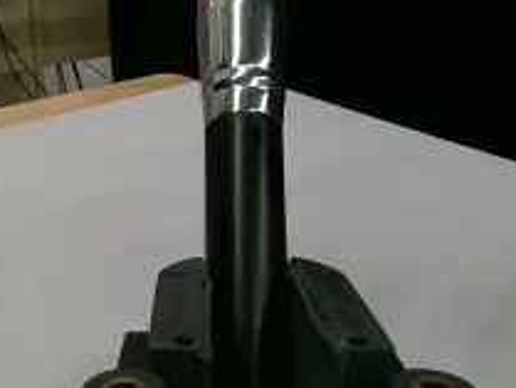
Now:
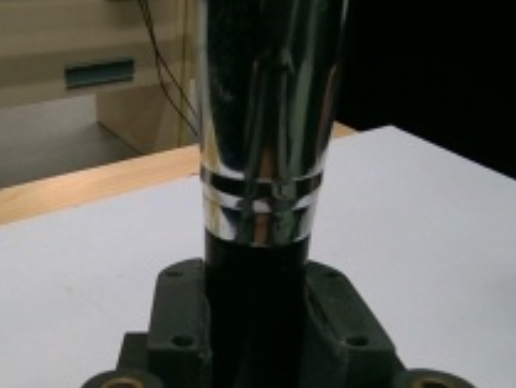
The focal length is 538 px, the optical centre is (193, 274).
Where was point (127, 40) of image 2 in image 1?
out of view
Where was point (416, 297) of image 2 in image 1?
hidden
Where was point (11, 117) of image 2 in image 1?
out of view
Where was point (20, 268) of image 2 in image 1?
out of view
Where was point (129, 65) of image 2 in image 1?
out of view
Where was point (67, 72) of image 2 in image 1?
out of view
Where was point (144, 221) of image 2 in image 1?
out of view
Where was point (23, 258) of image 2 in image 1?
out of view
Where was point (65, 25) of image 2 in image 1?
out of view
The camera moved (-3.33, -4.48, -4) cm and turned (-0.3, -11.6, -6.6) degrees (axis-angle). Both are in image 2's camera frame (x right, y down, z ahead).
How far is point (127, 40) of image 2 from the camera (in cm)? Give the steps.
Same point in image 1: out of view, so can't triangulate
Depth by eye ≈ 147.8 cm
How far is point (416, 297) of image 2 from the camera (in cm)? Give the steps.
Same point in image 1: hidden, so can't triangulate
Depth by eye ≈ 36.6 cm
